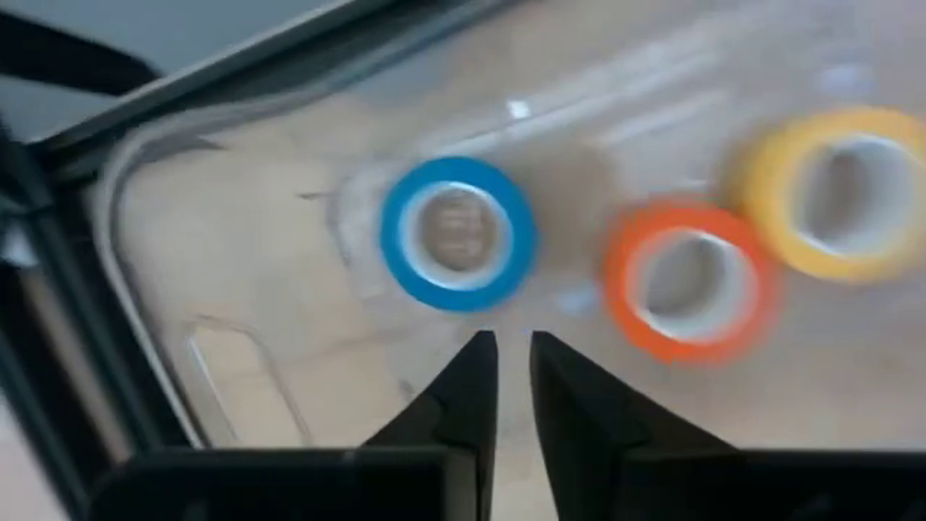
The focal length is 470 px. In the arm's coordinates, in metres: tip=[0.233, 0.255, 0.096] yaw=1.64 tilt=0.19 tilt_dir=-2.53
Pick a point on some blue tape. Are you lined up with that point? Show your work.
Blue tape: at (459, 235)
Spot straight below the gripper: (512, 280)
Offset right in the picture ≈ -0.023 m
Offset up in the picture ≈ 0.014 m
Picture right, in the arm's axes = (cos(yaw), sin(yaw)) = (cos(1.64), sin(1.64)) = (-0.069, 0.998)
Picture up, in the arm's axes = (-sin(yaw), cos(yaw)) = (-0.998, -0.069)
Move = offset right × picture right + offset up × picture up = -0.023 × (-0.069, 0.998) + 0.014 × (-0.998, -0.069) = (-0.012, -0.024) m
Target = tip + move = (0.233, 0.255) + (-0.012, -0.024) = (0.221, 0.231) m
Length of the move = √((-0.012)² + (-0.024)²) = 0.027 m
Lined up (within 0.02 m)? 0.027 ≥ 0.02, so no
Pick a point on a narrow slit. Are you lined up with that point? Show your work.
Narrow slit: at (510, 359)
Spot straight below the gripper: (512, 280)
Offset right in the picture ≈ -0.001 m
Offset up in the picture ≈ -0.045 m
Picture right, in the arm's axes = (cos(yaw), sin(yaw)) = (cos(1.64), sin(1.64)) = (-0.069, 0.998)
Picture up, in the arm's axes = (-sin(yaw), cos(yaw)) = (-0.998, -0.069)
Move = offset right × picture right + offset up × picture up = -0.001 × (-0.069, 0.998) + (-0.045) × (-0.998, -0.069) = (0.045, 0.002) m
Target = tip + move = (0.233, 0.255) + (0.045, 0.002) = (0.278, 0.257) m
Length of the move = √(0.045² + 0.002²) = 0.045 m
Lined up (within 0.02 m)? 0.045 ≥ 0.02, so no
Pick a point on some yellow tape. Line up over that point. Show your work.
Yellow tape: at (832, 190)
Spot straight below the gripper: (512, 280)
Offset right in the picture ≈ 0.117 m
Offset up in the picture ≈ 0.034 m
Picture right, in the arm's axes = (cos(yaw), sin(yaw)) = (cos(1.64), sin(1.64)) = (-0.069, 0.998)
Picture up, in the arm's axes = (-sin(yaw), cos(yaw)) = (-0.998, -0.069)
Move = offset right × picture right + offset up × picture up = 0.117 × (-0.069, 0.998) + 0.034 × (-0.998, -0.069) = (-0.042, 0.114) m
Target = tip + move = (0.233, 0.255) + (-0.042, 0.114) = (0.191, 0.369) m
Length of the move = √((-0.042)² + 0.114²) = 0.121 m
Lined up before moving (within 0.02 m)? 0.121 ≥ 0.02, so no
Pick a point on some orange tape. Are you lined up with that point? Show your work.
Orange tape: at (687, 280)
Spot straight below the gripper: (512, 280)
Offset right in the picture ≈ 0.071 m
Offset up in the picture ≈ -0.002 m
Picture right, in the arm's axes = (cos(yaw), sin(yaw)) = (cos(1.64), sin(1.64)) = (-0.069, 0.998)
Picture up, in the arm's axes = (-sin(yaw), cos(yaw)) = (-0.998, -0.069)
Move = offset right × picture right + offset up × picture up = 0.071 × (-0.069, 0.998) + (-0.002) × (-0.998, -0.069) = (-0.003, 0.071) m
Target = tip + move = (0.233, 0.255) + (-0.003, 0.071) = (0.230, 0.326) m
Length of the move = √((-0.003)² + 0.071²) = 0.071 m
Lined up (within 0.02 m)? 0.071 ≥ 0.02, so no
